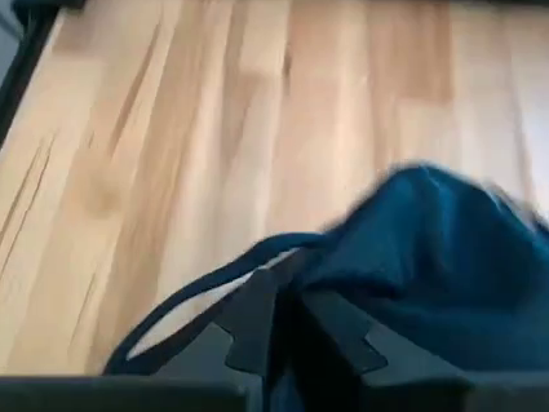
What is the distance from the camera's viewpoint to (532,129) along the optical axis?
313mm

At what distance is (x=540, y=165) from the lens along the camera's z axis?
0.983 ft

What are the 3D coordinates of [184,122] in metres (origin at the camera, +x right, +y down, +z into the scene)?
(-0.065, -0.059, 0.293)

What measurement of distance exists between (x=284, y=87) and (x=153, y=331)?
195 millimetres

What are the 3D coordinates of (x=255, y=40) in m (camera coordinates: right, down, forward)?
(-0.016, -0.130, 0.332)

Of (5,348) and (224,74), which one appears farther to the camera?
(224,74)

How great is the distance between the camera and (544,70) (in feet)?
1.111

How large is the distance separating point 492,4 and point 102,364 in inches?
15.96

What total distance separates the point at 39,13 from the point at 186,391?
386 mm

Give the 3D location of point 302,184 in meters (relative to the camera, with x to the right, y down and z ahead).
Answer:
(0.018, -0.014, 0.279)

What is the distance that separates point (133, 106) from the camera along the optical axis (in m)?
0.295

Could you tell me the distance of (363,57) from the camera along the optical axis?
332 millimetres

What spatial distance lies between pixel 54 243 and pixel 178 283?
0.082m

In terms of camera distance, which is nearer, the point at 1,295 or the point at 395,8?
the point at 1,295

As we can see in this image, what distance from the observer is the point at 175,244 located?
254mm

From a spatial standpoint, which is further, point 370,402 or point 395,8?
point 395,8

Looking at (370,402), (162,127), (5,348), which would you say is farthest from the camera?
(162,127)

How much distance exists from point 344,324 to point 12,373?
0.732ft

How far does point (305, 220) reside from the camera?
268mm

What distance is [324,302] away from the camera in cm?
8.3

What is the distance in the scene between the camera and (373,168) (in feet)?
0.947

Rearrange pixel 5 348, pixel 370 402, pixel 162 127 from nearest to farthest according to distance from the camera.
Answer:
1. pixel 370 402
2. pixel 5 348
3. pixel 162 127

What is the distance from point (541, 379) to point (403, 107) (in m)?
0.298
